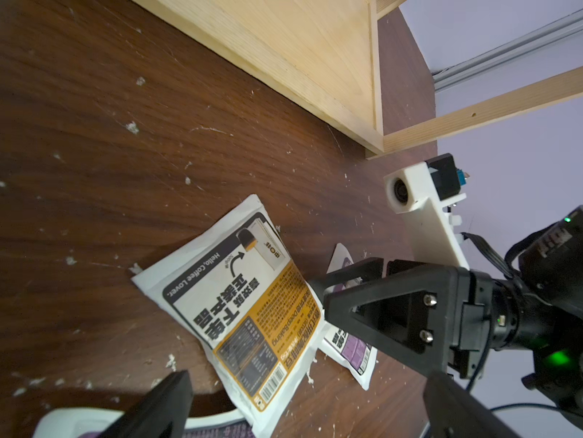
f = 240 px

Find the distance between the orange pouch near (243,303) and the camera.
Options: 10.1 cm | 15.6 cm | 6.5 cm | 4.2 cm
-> 15.6 cm
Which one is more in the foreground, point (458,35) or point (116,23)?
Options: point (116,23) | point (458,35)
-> point (116,23)
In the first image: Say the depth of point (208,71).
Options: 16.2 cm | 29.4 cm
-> 16.2 cm
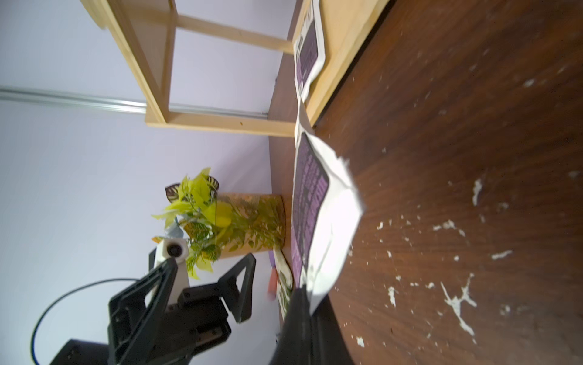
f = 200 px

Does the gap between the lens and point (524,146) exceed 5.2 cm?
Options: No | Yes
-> Yes
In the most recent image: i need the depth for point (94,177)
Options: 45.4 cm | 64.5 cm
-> 64.5 cm
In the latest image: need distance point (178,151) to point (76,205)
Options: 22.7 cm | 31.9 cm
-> 31.9 cm
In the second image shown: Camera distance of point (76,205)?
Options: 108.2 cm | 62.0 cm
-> 62.0 cm
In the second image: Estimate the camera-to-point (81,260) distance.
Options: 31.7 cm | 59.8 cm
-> 59.8 cm
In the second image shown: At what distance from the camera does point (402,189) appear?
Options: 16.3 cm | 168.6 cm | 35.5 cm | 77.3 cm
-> 16.3 cm
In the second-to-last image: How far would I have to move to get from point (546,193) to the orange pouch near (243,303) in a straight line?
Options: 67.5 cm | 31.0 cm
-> 67.5 cm
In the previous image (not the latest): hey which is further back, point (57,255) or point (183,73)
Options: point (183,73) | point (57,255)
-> point (183,73)
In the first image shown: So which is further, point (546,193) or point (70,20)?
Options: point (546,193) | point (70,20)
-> point (546,193)
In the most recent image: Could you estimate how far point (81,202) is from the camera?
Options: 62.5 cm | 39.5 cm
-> 62.5 cm
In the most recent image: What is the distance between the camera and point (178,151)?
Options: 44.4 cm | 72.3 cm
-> 72.3 cm
